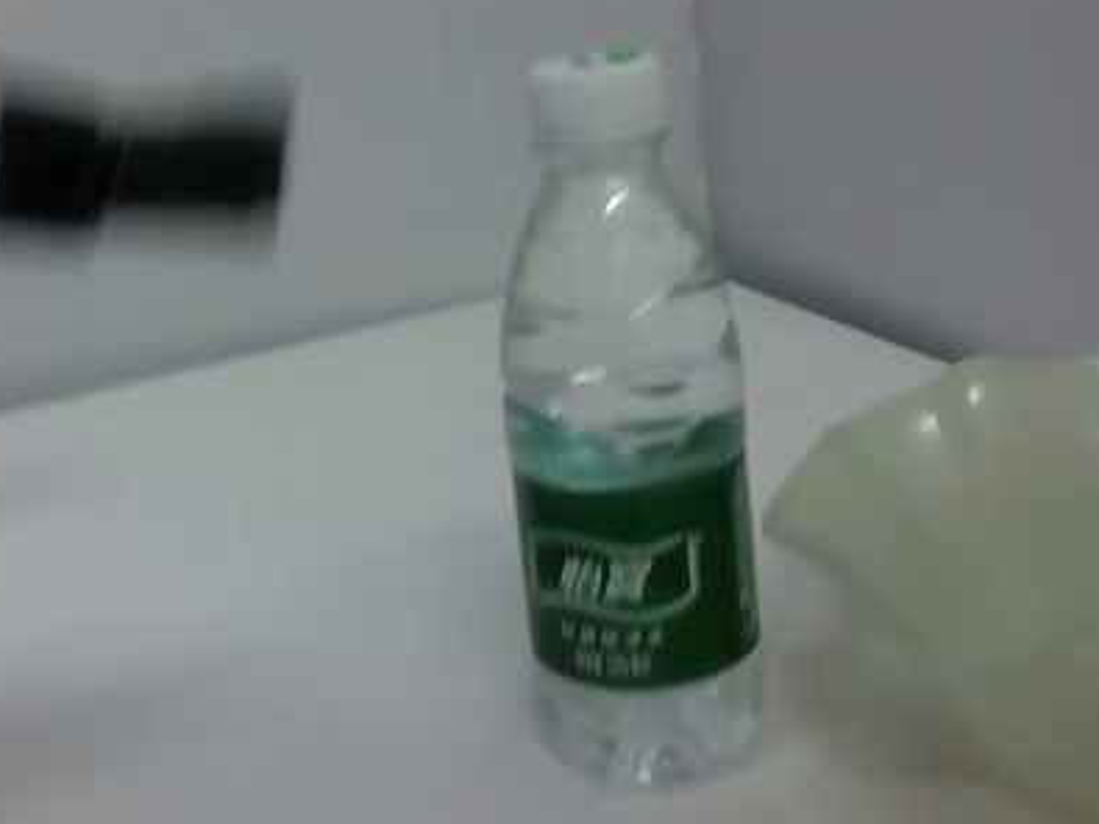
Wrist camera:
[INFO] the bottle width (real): 2.3 in.
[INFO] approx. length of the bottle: 7.2 in.
